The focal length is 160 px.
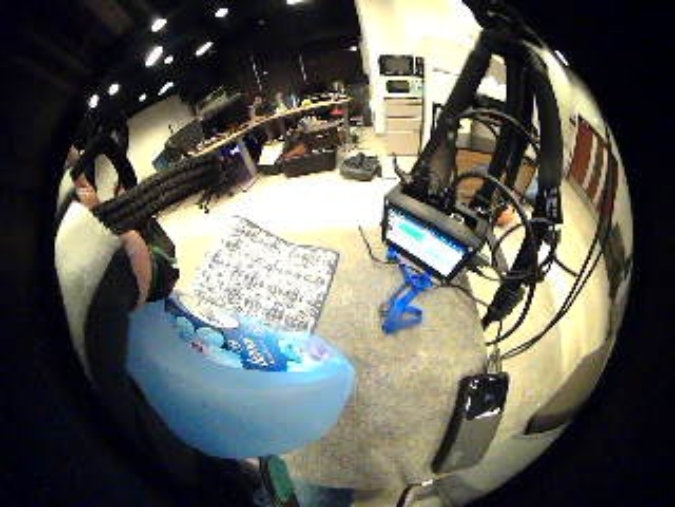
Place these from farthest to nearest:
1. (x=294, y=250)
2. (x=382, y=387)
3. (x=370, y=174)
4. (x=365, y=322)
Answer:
(x=370, y=174) → (x=294, y=250) → (x=365, y=322) → (x=382, y=387)

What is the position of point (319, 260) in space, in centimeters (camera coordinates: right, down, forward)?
(-4.0, 2.9, 27.4)

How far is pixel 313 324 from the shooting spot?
210 millimetres

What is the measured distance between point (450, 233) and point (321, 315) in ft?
0.661

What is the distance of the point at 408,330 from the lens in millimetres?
188

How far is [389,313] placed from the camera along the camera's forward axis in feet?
0.625

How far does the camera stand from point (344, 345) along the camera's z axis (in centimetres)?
19.0

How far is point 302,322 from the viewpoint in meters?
0.211

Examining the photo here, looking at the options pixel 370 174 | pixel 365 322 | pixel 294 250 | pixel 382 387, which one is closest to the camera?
pixel 382 387

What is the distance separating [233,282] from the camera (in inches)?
9.63

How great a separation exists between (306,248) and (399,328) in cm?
20.7

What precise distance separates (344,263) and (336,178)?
4.315 feet

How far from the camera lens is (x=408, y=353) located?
168mm

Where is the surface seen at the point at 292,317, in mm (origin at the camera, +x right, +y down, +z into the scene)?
(-74, 108, 216)

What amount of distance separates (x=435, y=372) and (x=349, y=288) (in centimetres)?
17.1

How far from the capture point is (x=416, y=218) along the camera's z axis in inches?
7.18

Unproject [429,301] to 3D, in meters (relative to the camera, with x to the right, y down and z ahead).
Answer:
(0.127, 0.083, 0.207)

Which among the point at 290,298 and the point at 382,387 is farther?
the point at 290,298

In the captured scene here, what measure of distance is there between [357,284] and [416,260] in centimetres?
10.0

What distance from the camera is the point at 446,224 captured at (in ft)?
0.524

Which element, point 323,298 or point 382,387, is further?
point 323,298
